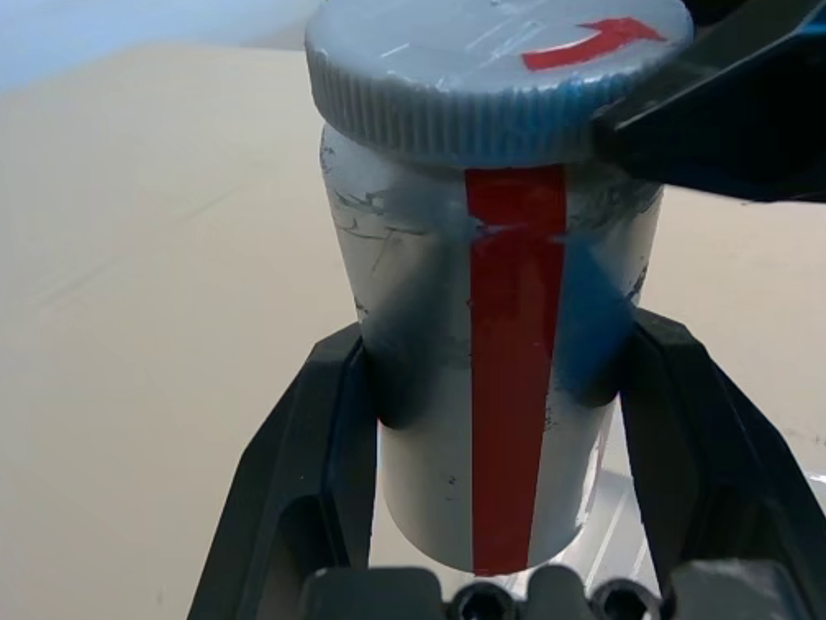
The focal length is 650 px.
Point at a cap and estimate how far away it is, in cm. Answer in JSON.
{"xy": [484, 63], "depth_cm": 7.6}
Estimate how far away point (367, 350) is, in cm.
10.7
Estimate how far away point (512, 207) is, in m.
0.080
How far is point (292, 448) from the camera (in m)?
0.088
